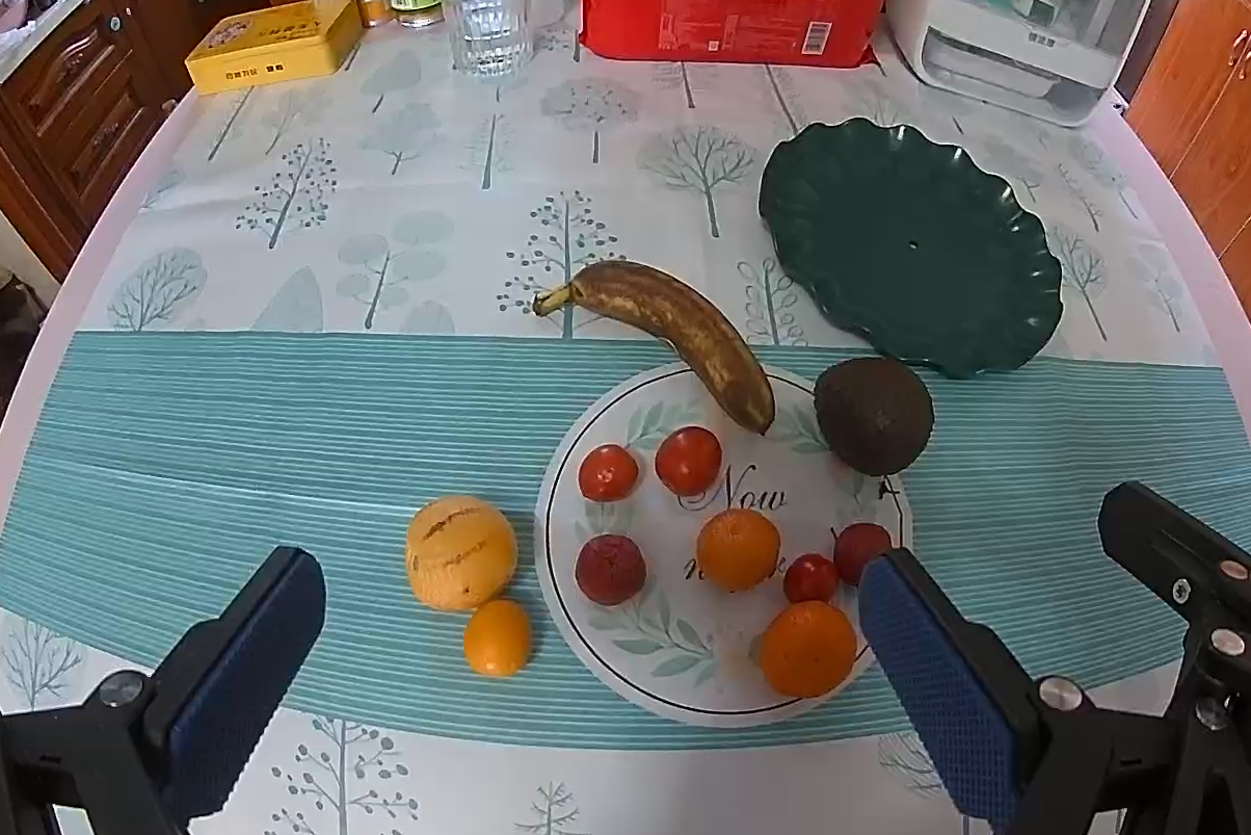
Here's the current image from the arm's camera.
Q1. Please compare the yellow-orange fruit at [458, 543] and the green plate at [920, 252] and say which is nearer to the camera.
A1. the yellow-orange fruit

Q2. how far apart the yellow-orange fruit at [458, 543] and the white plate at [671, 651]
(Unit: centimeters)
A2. ~11.7 cm

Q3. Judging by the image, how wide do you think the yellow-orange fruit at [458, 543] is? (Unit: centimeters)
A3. ~5.1 cm

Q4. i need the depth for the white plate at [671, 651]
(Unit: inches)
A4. ~11.4 in

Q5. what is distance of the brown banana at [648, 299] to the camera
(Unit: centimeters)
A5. ~36.3 cm

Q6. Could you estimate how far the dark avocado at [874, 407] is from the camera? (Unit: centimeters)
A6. ~30.0 cm

